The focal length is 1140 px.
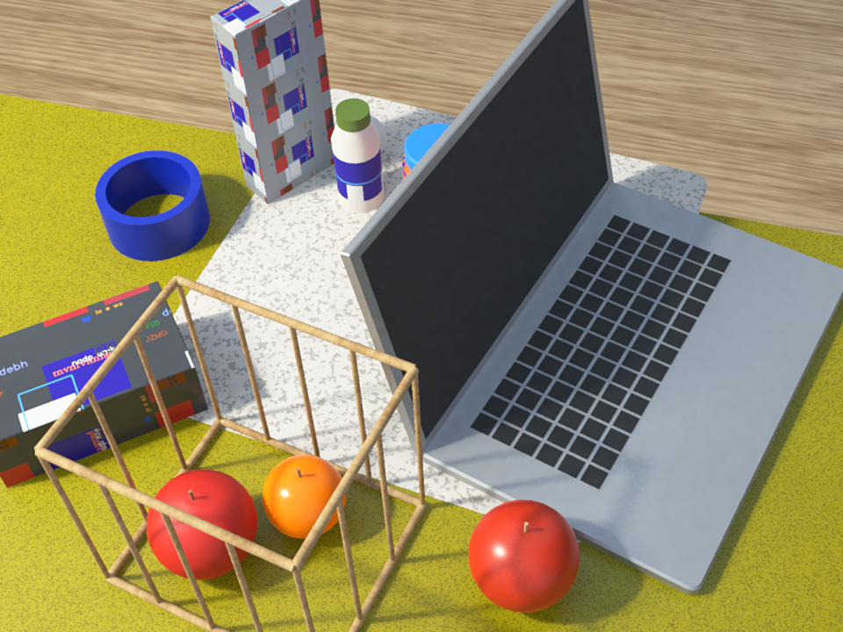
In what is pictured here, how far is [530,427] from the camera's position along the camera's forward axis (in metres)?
0.888

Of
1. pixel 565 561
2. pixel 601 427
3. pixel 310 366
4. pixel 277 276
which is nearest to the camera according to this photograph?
pixel 565 561

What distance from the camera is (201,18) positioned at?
2.373 m

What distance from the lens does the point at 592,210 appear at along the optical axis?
3.387 ft

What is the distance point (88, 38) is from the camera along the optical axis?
234.5cm

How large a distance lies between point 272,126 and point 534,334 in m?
0.298

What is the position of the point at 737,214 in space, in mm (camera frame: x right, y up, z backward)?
(549, 176, -1976)

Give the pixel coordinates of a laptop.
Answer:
[584, 319]

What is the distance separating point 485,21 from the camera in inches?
92.03

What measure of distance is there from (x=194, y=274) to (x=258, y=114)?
0.154m

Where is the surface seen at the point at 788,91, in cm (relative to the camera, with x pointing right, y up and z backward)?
(70.0, 42.9, -217.2)

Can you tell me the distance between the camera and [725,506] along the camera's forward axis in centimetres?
84.1

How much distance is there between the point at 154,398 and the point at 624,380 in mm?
372

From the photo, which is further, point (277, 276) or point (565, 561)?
point (277, 276)

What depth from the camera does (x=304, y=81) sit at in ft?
3.286

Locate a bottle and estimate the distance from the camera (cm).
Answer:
[356, 157], 100.2 cm

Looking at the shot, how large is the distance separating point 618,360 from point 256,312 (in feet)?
1.055

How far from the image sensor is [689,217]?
1.024m

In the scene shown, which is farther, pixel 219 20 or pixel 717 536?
pixel 219 20
